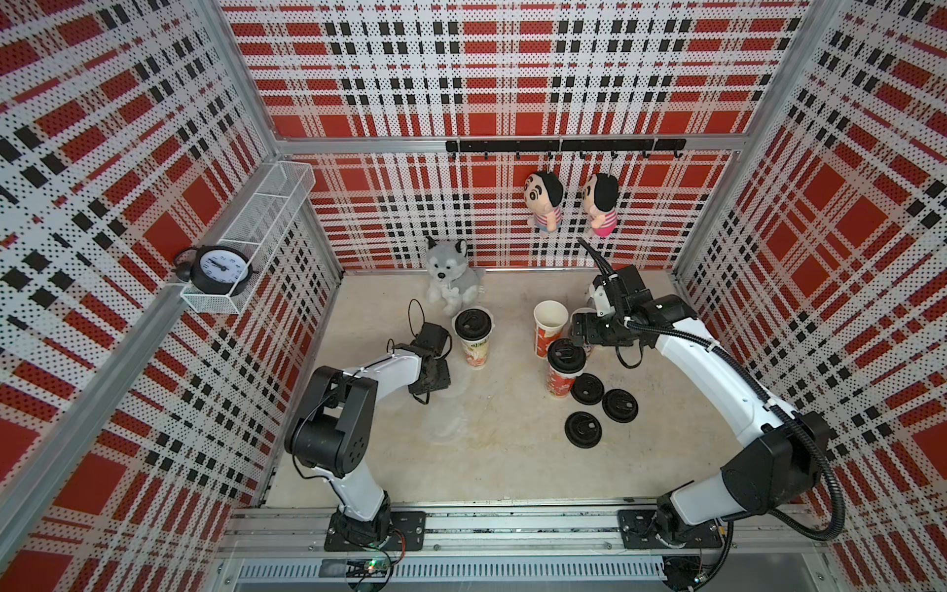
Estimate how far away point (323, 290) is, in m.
1.204
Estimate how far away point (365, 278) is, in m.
1.250
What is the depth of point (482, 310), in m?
0.911
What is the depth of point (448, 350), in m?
0.846
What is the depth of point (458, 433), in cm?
88.3
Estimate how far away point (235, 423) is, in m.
0.786
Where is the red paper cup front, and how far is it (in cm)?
(560, 387), 87.5 cm
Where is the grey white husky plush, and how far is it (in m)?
(453, 281), 1.040 m
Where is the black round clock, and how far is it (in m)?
(218, 270), 0.653 m
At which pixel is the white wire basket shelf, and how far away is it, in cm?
(228, 277), 65.2 cm
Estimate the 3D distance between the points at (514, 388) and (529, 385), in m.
0.048
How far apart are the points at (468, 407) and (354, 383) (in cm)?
45.2
